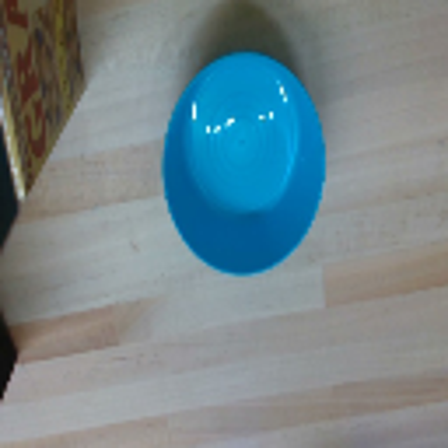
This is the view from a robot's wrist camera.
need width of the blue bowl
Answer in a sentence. The blue bowl has a width of 4.6 in.
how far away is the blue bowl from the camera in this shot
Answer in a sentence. Looking through the camera, the blue bowl is about 13.5 in away.
